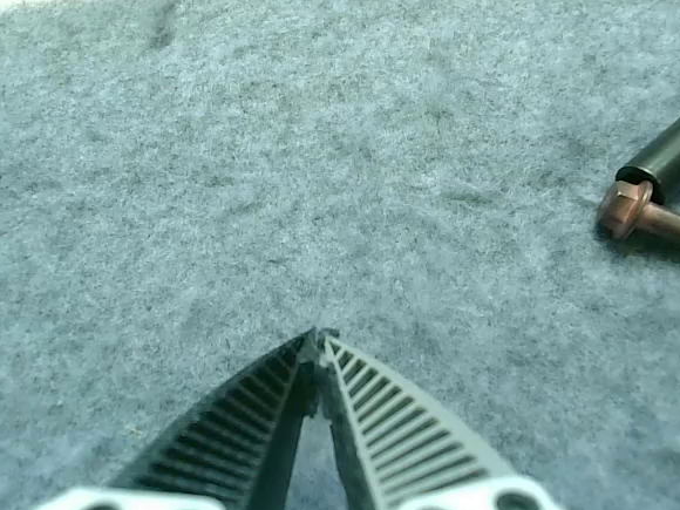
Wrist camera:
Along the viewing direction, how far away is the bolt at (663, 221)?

16.5cm

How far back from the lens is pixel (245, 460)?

8.7cm

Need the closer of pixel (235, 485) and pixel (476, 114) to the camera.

pixel (235, 485)

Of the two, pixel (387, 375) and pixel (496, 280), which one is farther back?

pixel (496, 280)

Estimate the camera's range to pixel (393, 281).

17.7cm

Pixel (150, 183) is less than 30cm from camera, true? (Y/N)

Y

